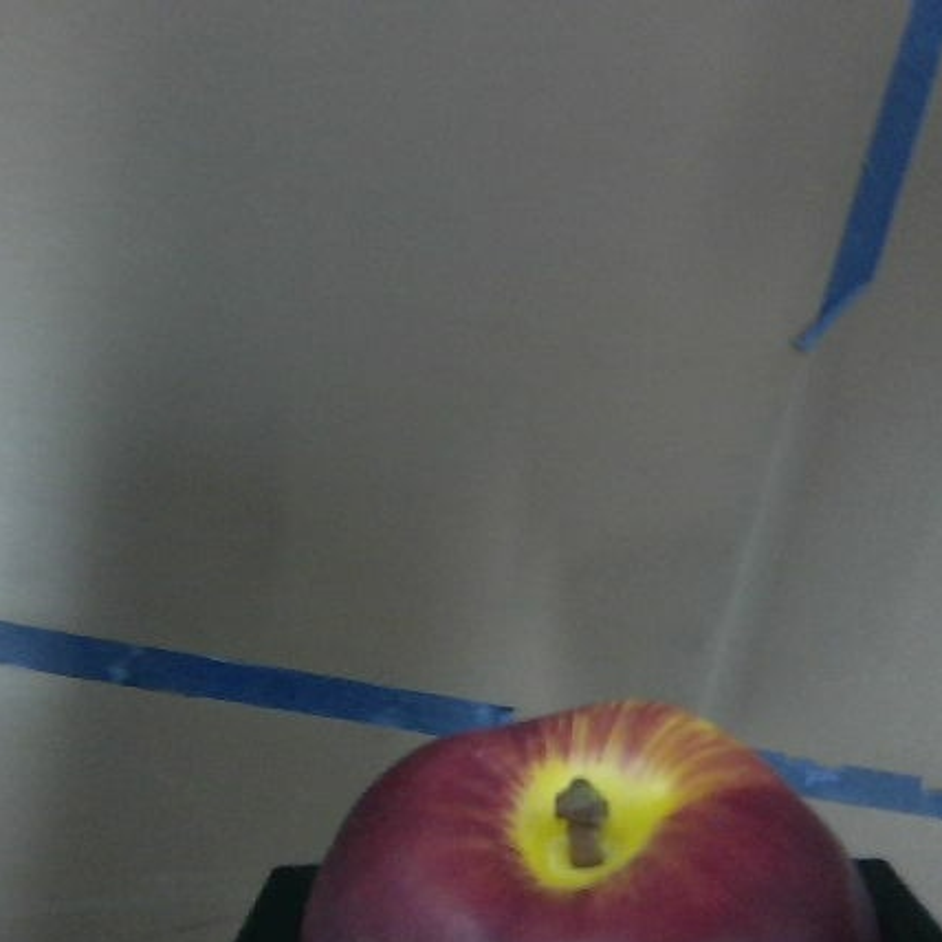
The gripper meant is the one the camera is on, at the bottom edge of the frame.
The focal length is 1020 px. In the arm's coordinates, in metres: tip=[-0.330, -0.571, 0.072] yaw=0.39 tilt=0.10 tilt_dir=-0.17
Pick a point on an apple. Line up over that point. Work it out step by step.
Apple: pixel (584, 881)
Spot straight below the gripper: (573, 898)
Offset right in the image ~ -0.002 m
Offset up in the image ~ 0.015 m
Image right, in the arm's axes = (cos(yaw), sin(yaw)) = (cos(0.39), sin(0.39)) = (0.925, 0.380)
Image up, in the arm's axes = (-sin(yaw), cos(yaw)) = (-0.380, 0.925)
Move = offset right * image right + offset up * image up = -0.002 * (0.925, 0.380) + 0.015 * (-0.380, 0.925) = (-0.008, 0.013) m
Target = tip + move = (-0.330, -0.571) + (-0.008, 0.013) = (-0.338, -0.558) m
Distance to move = sqrt((-0.008)**2 + 0.013**2) = 0.015 m
Lined up before moving (within 0.02 m)? 0.015 < 0.02, so yes
